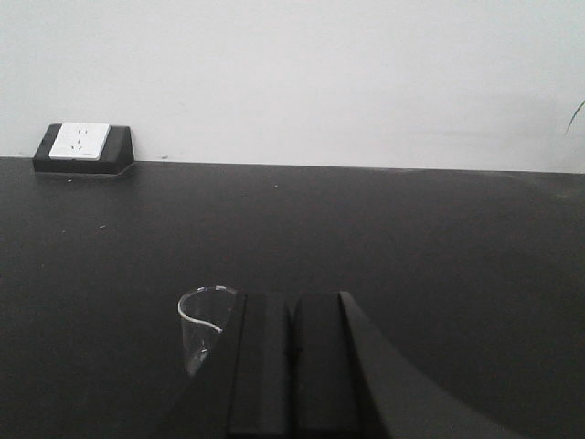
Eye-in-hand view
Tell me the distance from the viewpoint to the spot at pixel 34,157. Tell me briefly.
About 30.9 inches.
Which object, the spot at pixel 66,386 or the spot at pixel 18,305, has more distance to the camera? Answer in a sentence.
The spot at pixel 18,305 is further.
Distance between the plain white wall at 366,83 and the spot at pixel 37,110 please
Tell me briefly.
Roughly 23.7 inches.
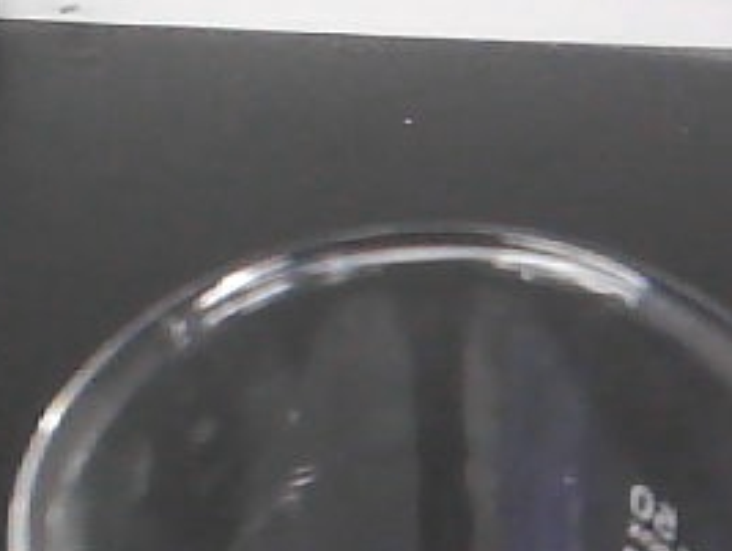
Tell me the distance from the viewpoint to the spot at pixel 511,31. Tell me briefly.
About 34.2 inches.
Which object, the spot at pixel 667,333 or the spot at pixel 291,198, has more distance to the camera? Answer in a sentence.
The spot at pixel 291,198 is further.
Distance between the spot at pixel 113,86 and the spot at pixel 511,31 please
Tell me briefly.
Roughly 9.9 inches.
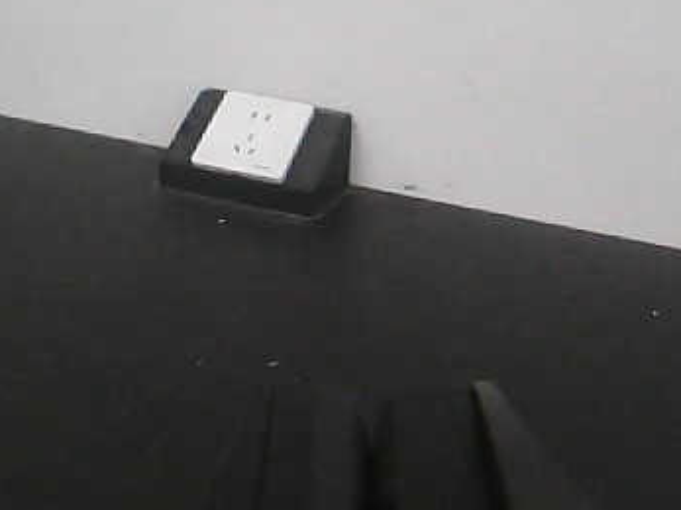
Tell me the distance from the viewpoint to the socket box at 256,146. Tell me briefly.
About 32.3 inches.
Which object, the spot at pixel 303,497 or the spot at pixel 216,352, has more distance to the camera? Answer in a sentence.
The spot at pixel 216,352 is further.
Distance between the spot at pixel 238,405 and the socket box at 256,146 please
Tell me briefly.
Roughly 12.4 inches.
